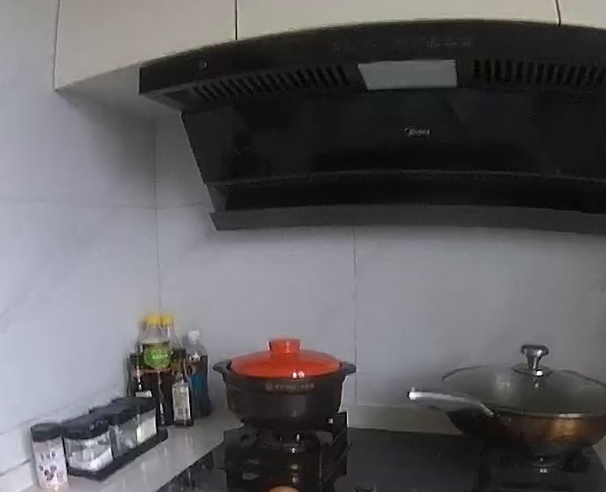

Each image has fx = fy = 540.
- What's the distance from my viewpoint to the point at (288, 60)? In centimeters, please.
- Estimated at 83.4 cm.
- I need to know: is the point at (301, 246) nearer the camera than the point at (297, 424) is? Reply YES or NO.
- NO
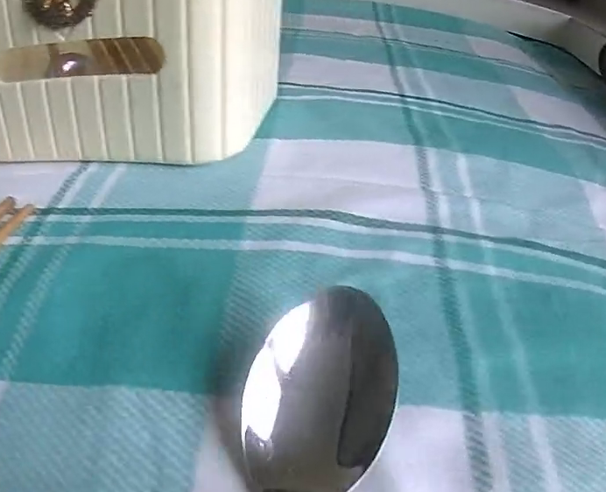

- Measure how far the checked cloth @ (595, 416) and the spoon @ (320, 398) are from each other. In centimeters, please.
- I get 9.7 cm.
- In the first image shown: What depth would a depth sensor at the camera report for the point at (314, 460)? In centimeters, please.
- That's 83.7 cm.
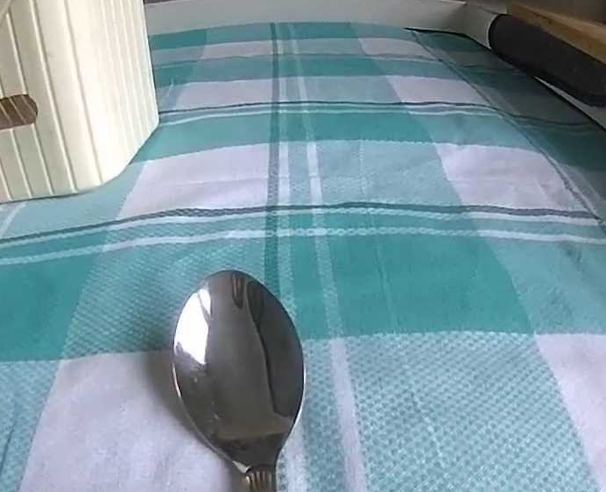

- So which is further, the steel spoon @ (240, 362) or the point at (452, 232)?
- It would be the point at (452, 232).
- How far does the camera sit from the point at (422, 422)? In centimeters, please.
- The point at (422, 422) sits about 15.7 cm away.
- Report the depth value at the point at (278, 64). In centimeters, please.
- It's 52.7 cm away.
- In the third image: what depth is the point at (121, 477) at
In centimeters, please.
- I'd say 14.0 cm.
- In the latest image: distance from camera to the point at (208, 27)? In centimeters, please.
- Somewhere near 67.3 cm.
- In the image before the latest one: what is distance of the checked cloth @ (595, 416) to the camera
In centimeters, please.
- 15.6 cm from the camera.
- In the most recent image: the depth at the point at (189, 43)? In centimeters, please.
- Somewhere near 62.8 cm.
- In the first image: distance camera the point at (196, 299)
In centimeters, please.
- Looks like 127.4 cm.
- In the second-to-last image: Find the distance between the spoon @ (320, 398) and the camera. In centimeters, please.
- I'd estimate 14.1 cm.
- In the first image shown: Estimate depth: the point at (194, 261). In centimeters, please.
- The point at (194, 261) sits about 128.2 cm away.
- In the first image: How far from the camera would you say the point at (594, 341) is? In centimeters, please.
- 101.2 cm or so.
